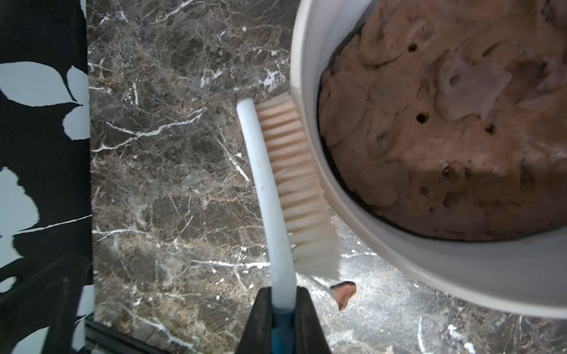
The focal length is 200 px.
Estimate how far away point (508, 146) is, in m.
0.124
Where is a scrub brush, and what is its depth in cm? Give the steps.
Location: (302, 237)
Edge pixels: (264, 226), (330, 216)
Apparent size = √((330 − 264)² + (226 − 216)²) = 67 px
Physical size ≈ 2.9 cm
Depth = focal length × physical size ÷ apparent size = 200 × 2.9 ÷ 67 = 8.7 cm
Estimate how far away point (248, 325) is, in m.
0.069
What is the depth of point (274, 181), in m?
0.086
